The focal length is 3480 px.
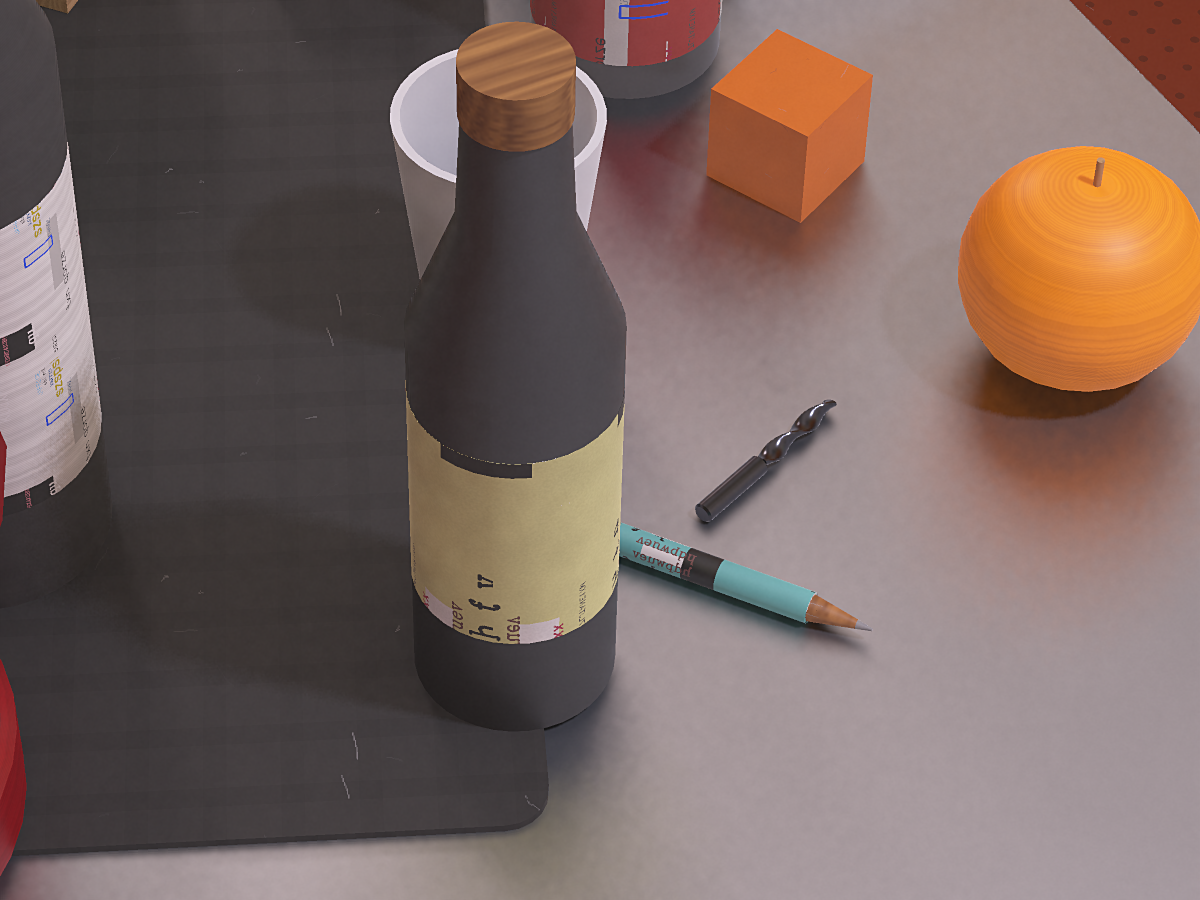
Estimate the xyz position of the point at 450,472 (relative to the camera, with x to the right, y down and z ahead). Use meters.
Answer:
(-0.041, 0.006, 0.943)

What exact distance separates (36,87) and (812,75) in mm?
326

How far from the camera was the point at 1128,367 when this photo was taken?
1.08 meters

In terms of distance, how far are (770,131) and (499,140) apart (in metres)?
0.30

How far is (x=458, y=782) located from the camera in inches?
39.51

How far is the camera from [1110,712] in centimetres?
102.9

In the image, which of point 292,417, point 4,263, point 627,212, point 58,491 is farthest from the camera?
point 627,212

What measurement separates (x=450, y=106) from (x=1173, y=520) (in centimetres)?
26.1

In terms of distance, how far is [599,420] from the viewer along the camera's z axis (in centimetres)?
93.6

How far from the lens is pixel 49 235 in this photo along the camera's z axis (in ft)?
3.15

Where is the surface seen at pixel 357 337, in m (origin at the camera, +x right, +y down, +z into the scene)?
(-0.078, -0.036, 1.126)

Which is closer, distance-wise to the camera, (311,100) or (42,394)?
(42,394)

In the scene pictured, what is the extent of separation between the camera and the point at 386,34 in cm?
122.9

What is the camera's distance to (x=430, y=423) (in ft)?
3.07

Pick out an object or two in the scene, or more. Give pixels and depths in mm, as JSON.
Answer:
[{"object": "pen", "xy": [731, 579], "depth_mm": 1050}, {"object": "bottle", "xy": [515, 408], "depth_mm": 917}]

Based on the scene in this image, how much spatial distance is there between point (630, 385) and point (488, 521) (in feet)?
0.58

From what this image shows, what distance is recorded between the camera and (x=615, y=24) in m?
1.19

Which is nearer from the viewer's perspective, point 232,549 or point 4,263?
point 4,263
